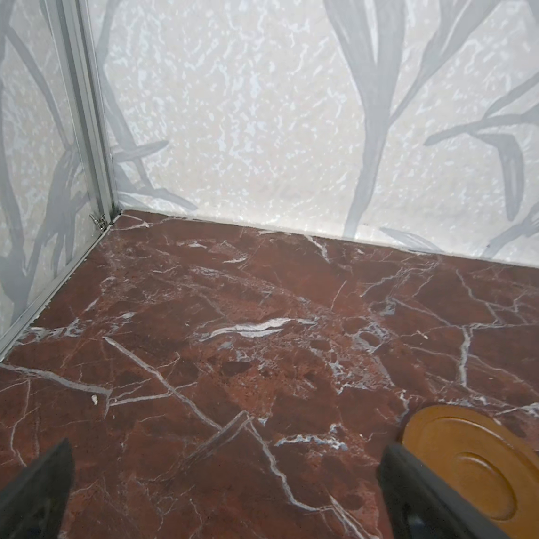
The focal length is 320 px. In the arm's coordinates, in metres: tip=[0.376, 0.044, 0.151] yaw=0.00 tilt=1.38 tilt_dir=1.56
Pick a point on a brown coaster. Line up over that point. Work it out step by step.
Brown coaster: pixel (467, 448)
Going straight down, the gripper lands: below the image
Error right in the image ~ 0.192 m
Error up in the image ~ 0.071 m
Image right, in the arm's axes = (cos(yaw), sin(yaw)) = (cos(0.00), sin(0.00)) = (1.000, 0.000)
Image up, in the arm's axes = (-sin(yaw), cos(yaw)) = (0.000, 1.000)
Move = error right * image right + error up * image up = 0.192 * (1.000, 0.000) + 0.071 * (0.000, 1.000) = (0.192, 0.071) m
Goal = tip + move = (0.376, 0.044) + (0.192, 0.071) = (0.568, 0.115) m
Distance to move = sqrt(0.192**2 + 0.071**2) = 0.205 m
Lined up to begin with (within 0.02 m)? 0.205 >= 0.02, so no
